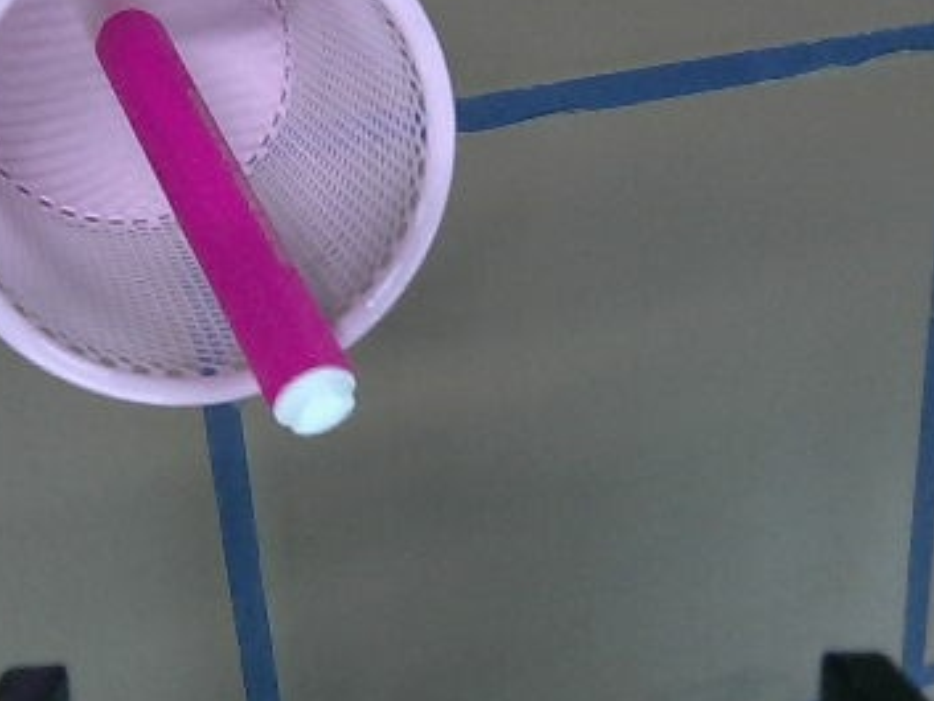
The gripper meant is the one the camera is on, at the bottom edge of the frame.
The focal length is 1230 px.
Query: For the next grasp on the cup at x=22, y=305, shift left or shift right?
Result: Left!
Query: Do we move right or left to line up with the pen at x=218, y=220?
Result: left
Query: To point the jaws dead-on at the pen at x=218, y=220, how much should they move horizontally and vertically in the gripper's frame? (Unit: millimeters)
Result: You'd move 35 mm left and 54 mm up.
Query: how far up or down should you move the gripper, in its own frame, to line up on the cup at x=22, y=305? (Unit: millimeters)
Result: You'd move 41 mm up.
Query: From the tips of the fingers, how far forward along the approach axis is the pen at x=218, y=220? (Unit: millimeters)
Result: Around 69 mm forward.
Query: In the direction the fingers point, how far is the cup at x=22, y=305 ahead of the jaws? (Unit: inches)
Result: About 2.2 in along the axis.
